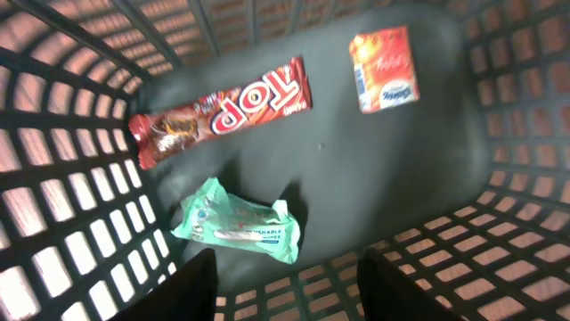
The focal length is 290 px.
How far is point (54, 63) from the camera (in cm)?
17.2
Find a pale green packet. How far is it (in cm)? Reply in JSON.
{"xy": [226, 221], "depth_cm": 26.2}
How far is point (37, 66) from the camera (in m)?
0.16
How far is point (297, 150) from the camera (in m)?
0.30
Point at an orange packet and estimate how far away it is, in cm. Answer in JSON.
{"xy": [380, 53], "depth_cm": 27.7}
